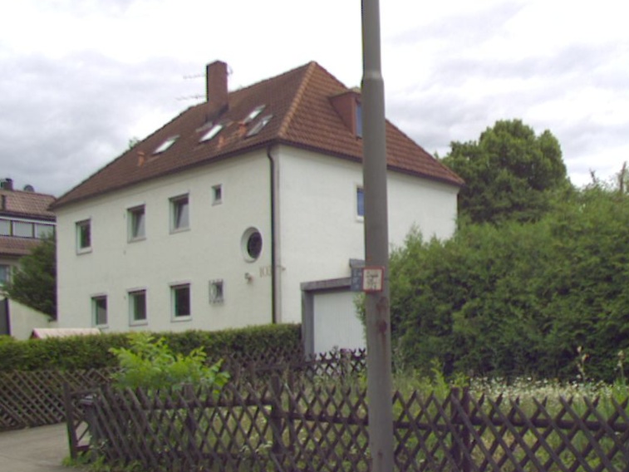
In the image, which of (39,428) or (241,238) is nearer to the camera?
(39,428)

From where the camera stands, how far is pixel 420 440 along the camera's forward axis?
7323 mm

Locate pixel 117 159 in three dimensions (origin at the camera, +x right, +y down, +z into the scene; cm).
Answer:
(-771, -284, 3447)

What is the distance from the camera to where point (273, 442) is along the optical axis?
8265 mm

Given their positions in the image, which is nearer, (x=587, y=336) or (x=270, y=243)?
(x=587, y=336)

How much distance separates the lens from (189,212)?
27.3 meters

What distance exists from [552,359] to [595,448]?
11.2 feet

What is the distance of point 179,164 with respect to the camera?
28.2m

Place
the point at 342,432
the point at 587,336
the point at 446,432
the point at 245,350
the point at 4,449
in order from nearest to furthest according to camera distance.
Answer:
the point at 446,432, the point at 342,432, the point at 587,336, the point at 4,449, the point at 245,350

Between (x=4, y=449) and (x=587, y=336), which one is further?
(x=4, y=449)

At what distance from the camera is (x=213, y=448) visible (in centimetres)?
900

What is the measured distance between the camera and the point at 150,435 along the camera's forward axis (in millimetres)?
9685

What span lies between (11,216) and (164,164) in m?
24.9

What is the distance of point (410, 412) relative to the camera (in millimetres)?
6784

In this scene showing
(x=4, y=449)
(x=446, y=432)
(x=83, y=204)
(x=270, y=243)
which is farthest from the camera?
(x=83, y=204)

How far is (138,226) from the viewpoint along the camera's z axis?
30.0 metres

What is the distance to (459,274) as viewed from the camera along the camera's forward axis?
11520 millimetres

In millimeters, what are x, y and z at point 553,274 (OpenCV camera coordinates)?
(3134, 482, 10595)

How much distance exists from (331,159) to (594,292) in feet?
52.4

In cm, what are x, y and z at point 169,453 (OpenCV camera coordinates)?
(-160, 234, 918)

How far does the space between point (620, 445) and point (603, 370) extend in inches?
186

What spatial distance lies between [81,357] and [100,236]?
15.2 meters

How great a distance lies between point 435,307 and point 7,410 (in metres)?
8.44
